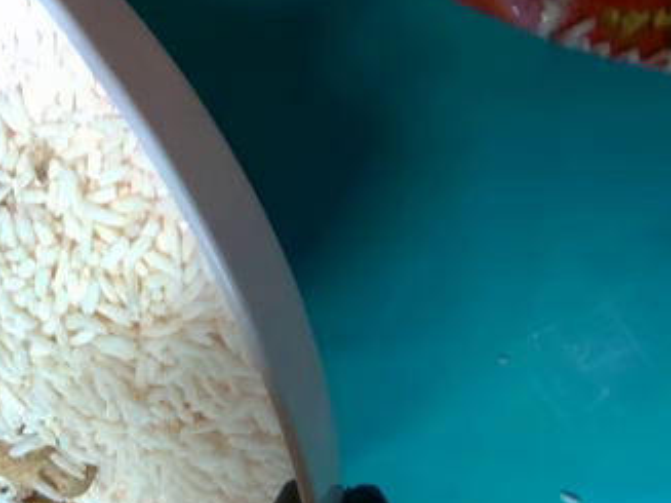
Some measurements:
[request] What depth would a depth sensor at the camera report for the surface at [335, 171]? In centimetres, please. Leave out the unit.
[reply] 15.6
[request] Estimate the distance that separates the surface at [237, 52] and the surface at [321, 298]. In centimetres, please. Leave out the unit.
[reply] 6.3
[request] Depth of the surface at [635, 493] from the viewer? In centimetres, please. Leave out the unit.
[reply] 15.9
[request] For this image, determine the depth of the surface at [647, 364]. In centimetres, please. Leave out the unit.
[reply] 14.5
